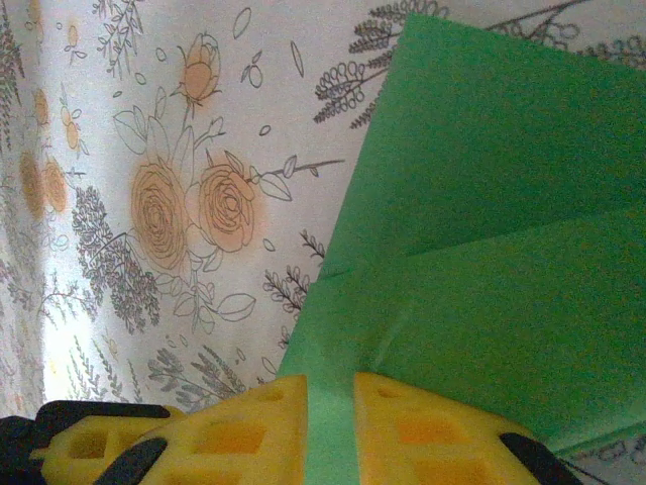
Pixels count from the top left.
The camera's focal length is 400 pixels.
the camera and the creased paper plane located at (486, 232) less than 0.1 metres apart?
yes

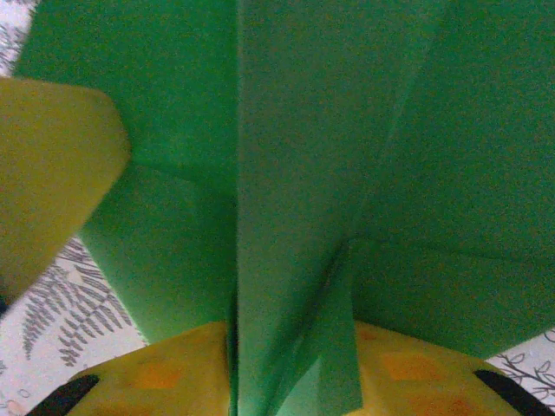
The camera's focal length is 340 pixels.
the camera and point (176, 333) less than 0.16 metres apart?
yes

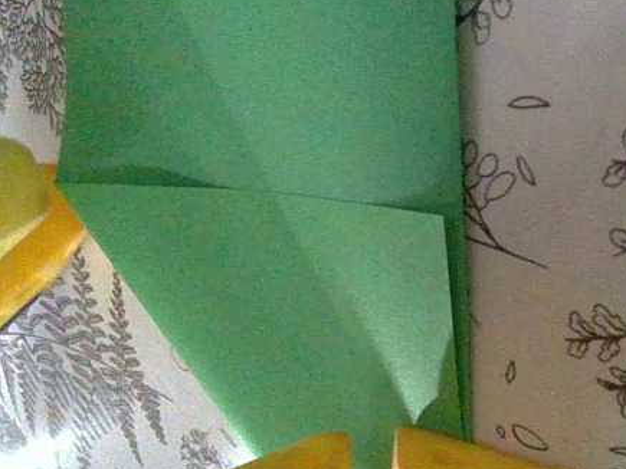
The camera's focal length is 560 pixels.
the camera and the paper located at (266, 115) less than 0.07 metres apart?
no

